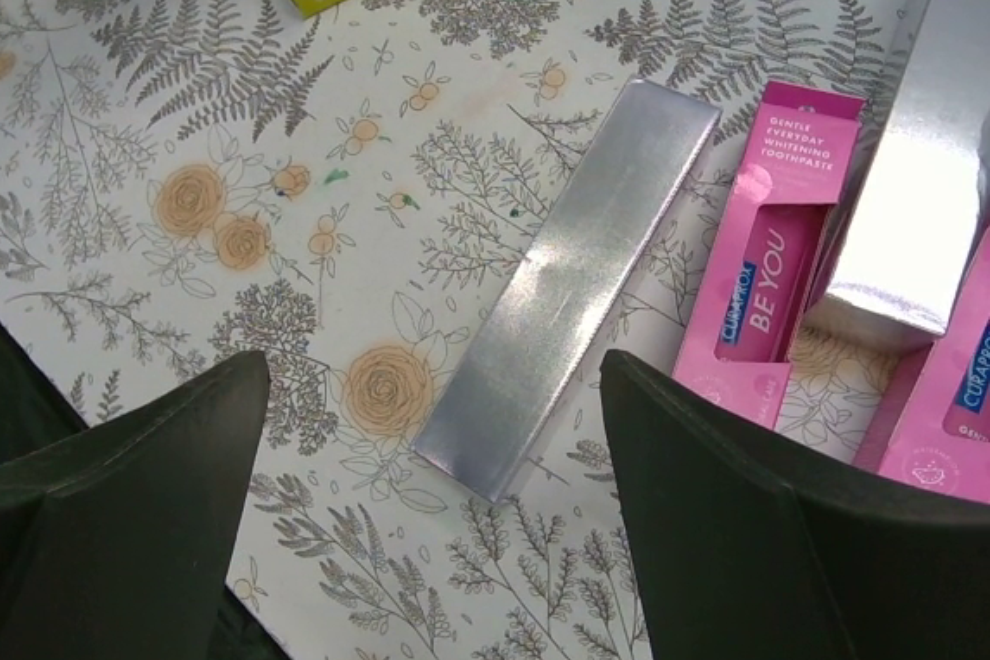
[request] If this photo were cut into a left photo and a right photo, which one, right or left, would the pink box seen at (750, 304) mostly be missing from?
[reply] left
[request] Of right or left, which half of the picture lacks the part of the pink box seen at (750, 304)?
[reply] left
